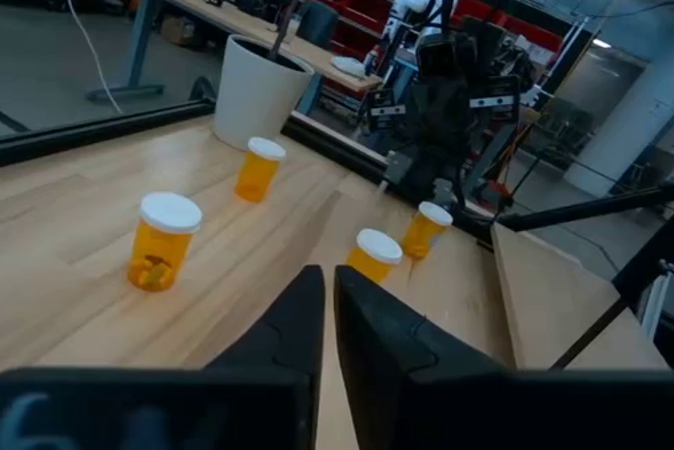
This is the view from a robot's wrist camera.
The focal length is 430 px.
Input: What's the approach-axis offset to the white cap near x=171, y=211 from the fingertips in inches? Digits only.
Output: 8.1
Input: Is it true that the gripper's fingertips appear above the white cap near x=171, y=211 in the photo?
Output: no
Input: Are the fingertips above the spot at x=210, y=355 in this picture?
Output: yes
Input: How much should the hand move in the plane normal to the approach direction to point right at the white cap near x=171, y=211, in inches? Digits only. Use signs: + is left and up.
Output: [4.0, -2.1]
